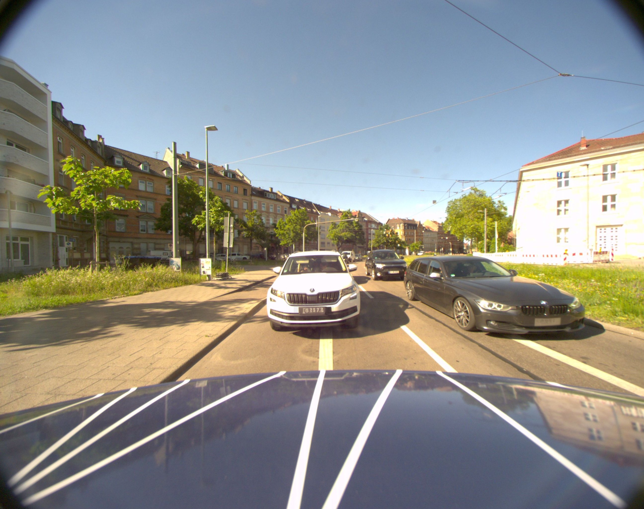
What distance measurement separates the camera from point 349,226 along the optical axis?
191ft

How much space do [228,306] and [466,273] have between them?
708 centimetres

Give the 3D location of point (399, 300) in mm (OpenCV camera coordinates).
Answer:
(2615, 1497, 7759)

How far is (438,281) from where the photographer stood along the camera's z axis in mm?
5778

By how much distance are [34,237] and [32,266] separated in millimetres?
2958

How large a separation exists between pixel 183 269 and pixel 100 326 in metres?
11.6

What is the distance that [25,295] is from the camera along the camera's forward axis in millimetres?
7602

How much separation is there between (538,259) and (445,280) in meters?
22.1

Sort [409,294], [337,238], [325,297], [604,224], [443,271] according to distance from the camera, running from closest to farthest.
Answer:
[325,297] → [443,271] → [409,294] → [604,224] → [337,238]

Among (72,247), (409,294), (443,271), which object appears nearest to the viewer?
(443,271)

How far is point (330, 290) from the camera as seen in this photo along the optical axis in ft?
14.1

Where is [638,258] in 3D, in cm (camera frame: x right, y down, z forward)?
(3331, 15, 2386)

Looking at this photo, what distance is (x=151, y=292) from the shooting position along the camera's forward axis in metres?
9.02

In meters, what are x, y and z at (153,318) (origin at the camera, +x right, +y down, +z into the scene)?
(-4.31, 1.56, 5.73)

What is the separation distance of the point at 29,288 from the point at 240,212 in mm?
48507

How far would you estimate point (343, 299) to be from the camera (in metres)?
4.18

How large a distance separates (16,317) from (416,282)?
1018cm

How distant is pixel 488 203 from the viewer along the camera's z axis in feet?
171

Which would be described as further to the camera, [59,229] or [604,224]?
[604,224]

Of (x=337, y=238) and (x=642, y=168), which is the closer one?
(x=642, y=168)

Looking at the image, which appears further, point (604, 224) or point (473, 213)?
point (473, 213)

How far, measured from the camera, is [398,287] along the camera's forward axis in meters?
10.6

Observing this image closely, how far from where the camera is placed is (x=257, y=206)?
190ft
